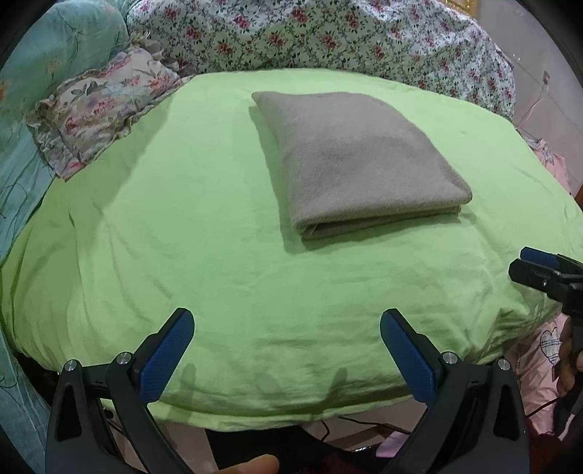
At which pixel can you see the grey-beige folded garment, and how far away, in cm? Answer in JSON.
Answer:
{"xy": [357, 156], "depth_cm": 21.4}

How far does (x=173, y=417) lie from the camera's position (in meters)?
0.131

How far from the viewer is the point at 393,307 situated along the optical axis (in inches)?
6.47

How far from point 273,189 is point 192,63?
0.564 metres

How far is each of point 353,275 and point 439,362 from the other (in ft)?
0.401

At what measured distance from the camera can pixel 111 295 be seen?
16.0cm

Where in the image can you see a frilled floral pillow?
(98,113)

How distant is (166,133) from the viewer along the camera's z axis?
33.8 cm

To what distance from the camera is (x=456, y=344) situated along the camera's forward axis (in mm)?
144

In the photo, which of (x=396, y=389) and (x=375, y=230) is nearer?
(x=396, y=389)

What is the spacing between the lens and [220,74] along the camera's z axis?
1.507ft

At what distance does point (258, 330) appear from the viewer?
0.515 ft

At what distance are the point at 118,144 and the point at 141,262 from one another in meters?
0.347

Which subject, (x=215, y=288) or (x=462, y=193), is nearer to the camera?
(x=215, y=288)

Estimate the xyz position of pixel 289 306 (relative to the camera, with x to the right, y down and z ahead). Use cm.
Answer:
(0.1, 4.8, 16.7)

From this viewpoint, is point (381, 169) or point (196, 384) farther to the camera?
point (381, 169)

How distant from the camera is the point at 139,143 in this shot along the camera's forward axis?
329mm

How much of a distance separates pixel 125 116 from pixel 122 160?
16.9 centimetres

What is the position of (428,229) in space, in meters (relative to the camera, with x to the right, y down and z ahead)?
(0.155, -0.014, 0.212)

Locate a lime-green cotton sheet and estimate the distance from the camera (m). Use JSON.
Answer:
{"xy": [204, 233], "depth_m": 0.206}
